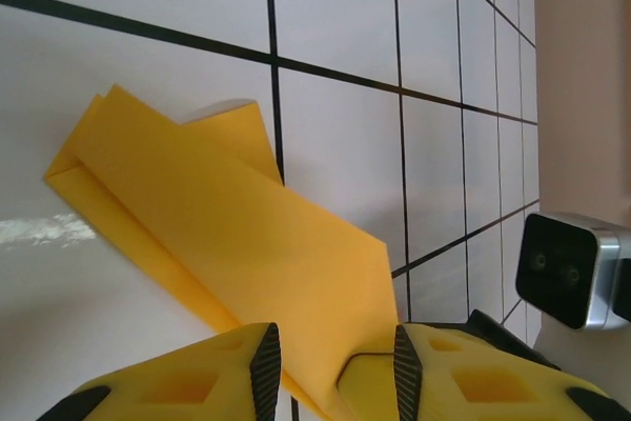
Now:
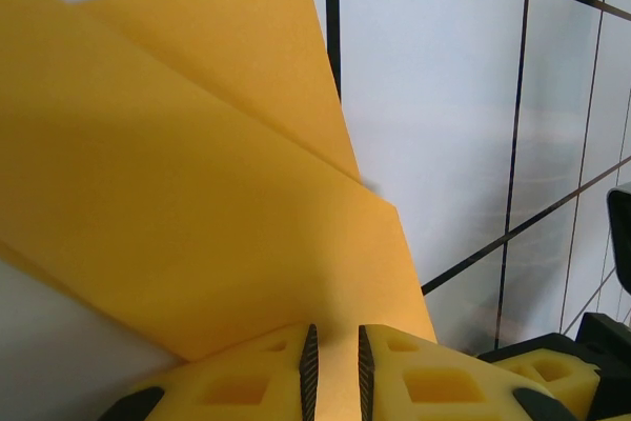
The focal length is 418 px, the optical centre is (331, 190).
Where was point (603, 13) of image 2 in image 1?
[464, 111]
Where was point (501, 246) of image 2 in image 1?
[408, 280]
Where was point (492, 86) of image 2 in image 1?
[385, 166]
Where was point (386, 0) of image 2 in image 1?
[309, 119]
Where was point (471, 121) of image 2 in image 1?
[373, 189]
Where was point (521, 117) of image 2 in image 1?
[410, 186]
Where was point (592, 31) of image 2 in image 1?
[458, 124]
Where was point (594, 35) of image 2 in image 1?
[460, 127]
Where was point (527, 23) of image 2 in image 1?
[405, 124]
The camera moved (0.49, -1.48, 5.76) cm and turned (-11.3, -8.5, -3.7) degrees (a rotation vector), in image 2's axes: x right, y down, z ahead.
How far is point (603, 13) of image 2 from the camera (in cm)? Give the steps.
In image 1: (464, 111)
Lens distortion: small
Without the rotation = (464, 111) rotated by (11.3, 8.5, 3.7) degrees = (555, 25)
Shift in x = 555 - 603 = -48 px
Pixels from centre = 555 - 331 = 224 px
Depth = (focal length * move right - pixels from centre * move ahead) / shift = (418 * 0.49 - 224 * 5.76) / (-48) = (204.82 - 1290.24) / (-48) = -1085.42 / (-48) = 22.6 cm
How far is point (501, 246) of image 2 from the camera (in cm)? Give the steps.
In image 1: (408, 280)
Lens distortion: small
Without the rotation = (408, 280) rotated by (11.3, 8.5, 3.7) degrees = (468, 205)
Shift in y = 205 - 246 = -41 px
Pixels from centre = 205 - 190 = 15 px
Depth = (focal length * move down - pixels from centre * move ahead) / shift = (418 * (-1.48) - 15 * 5.76) / (-41) = (-618.64 - 86.4) / (-41) = -705.04 / (-41) = 17.2 cm
